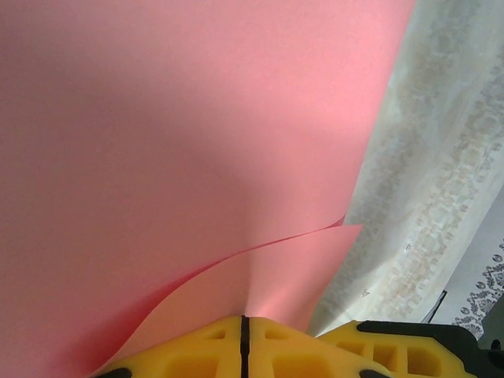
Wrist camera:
Operator: how much do i slide the jaws over and up or down so they're lined up on the thin salmon-pink paper sheet at 156,136
Robot: Left by 1.4 centimetres; up by 5.8 centimetres
Operator: how far in front of the tool tip is the curved sheet at 273,281, along the approach
Robot: Approx. 1.2 centimetres
Operator: Which direction and how far sideways to align the fingertips with the curved sheet at 273,281?
Robot: Right by 0.9 centimetres
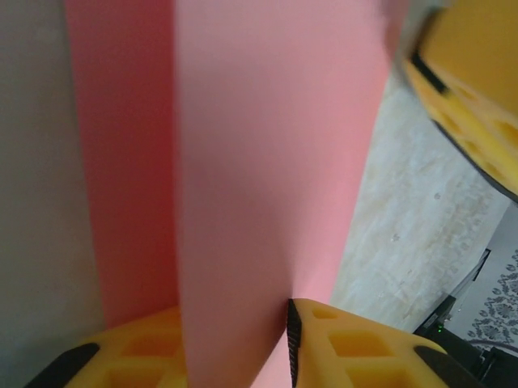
Operator: how much do i slide the jaws over and up or down so they're lined up on the pink sheet at 281,78
Robot: Right by 0.5 centimetres; up by 6.4 centimetres
Operator: how far in front of the tool tip is the pink sheet at 281,78, along the approach
Robot: Approx. 0.7 centimetres
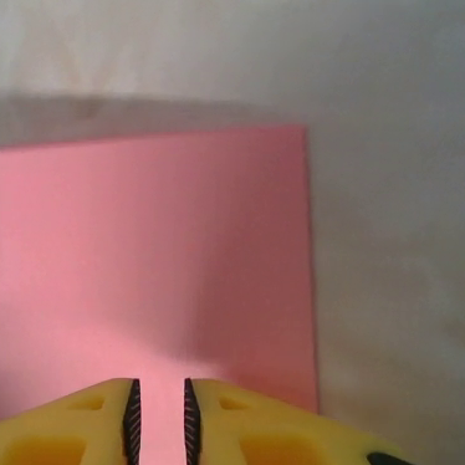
Operator: how much do i slide the jaws over and up or down so they're lined up on the thin salmon-pink paper sheet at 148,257
Robot: Left by 0.3 centimetres; up by 2.5 centimetres
Operator: how far in front of the tool tip is the thin salmon-pink paper sheet, along the approach
Robot: Approx. 1.1 centimetres
